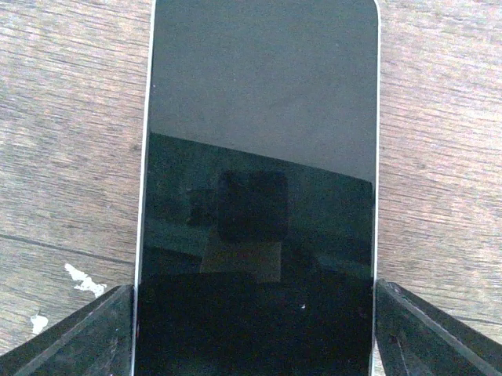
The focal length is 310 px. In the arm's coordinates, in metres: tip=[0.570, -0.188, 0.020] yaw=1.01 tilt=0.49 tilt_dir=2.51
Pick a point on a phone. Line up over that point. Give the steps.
Phone: pixel (256, 254)
Going straight down, the gripper lands at: (256, 302)
Error right in the image: about 0.001 m
Error up in the image: about 0.016 m
Image right, in the arm's axes = (cos(yaw), sin(yaw)) = (cos(1.01), sin(1.01)) = (0.532, 0.847)
Image up, in the arm's axes = (-sin(yaw), cos(yaw)) = (-0.847, 0.532)
Move = error right * image right + error up * image up = 0.001 * (0.532, 0.847) + 0.016 * (-0.847, 0.532) = (-0.013, 0.009) m
Goal = tip + move = (0.570, -0.188) + (-0.013, 0.009) = (0.557, -0.179) m
Length of the move = sqrt((-0.013)^2 + 0.009^2) = 0.016 m
Already lined up (within 0.02 m)? 0.016 < 0.02, so yes
